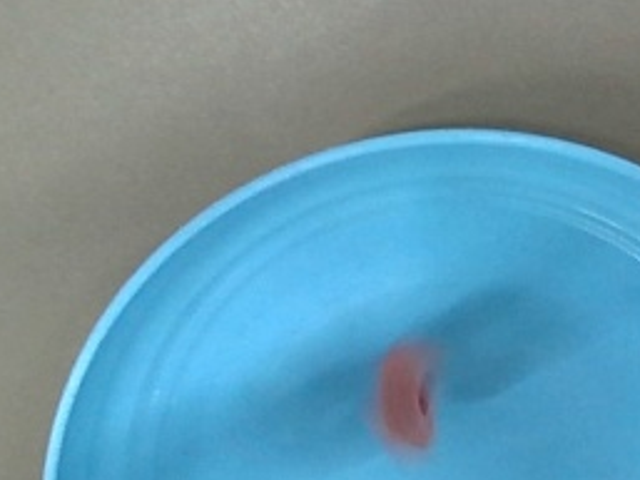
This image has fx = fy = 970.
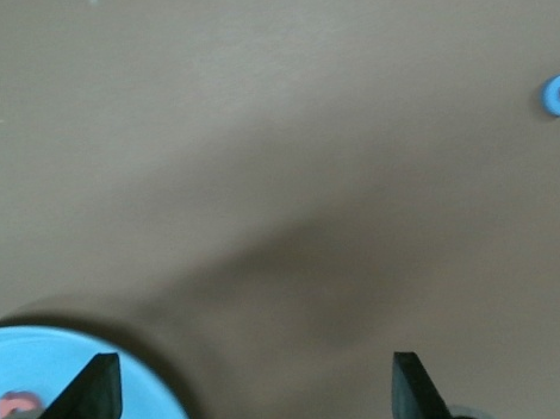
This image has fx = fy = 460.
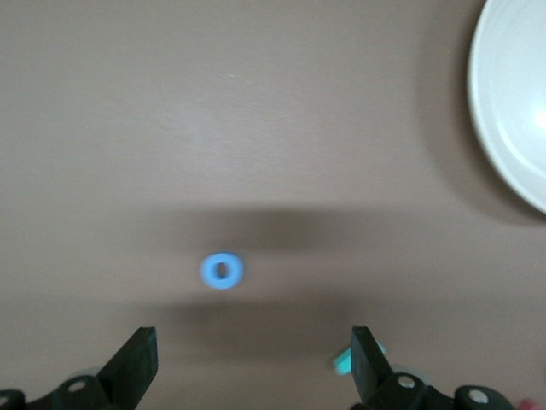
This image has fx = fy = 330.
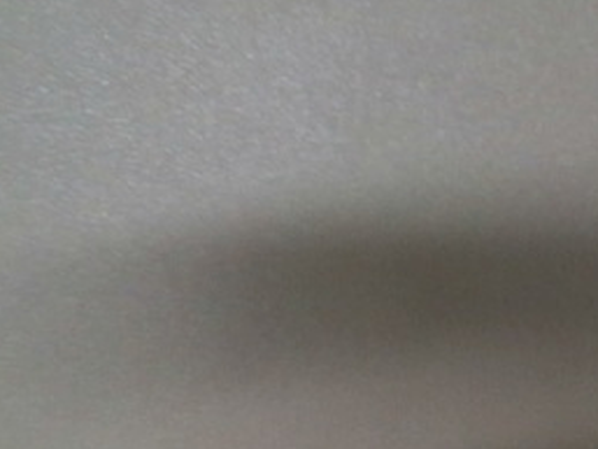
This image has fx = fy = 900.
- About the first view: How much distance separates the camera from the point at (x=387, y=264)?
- roughly 24 cm
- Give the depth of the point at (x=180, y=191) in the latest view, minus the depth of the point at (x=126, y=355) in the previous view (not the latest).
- 4 cm
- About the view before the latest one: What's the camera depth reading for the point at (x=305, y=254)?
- roughly 23 cm
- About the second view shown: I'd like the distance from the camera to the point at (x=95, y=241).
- roughly 28 cm
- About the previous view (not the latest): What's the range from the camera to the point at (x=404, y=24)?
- roughly 21 cm
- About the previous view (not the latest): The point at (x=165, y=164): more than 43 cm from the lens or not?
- no
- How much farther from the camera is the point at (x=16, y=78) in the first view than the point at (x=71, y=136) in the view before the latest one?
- 3 cm
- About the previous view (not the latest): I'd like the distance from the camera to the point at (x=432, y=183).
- roughly 23 cm
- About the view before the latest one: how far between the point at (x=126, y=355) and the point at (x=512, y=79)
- roughly 27 cm
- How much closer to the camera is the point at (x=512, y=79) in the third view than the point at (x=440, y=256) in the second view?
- 7 cm
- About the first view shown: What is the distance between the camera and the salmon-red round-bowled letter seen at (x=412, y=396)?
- roughly 24 cm
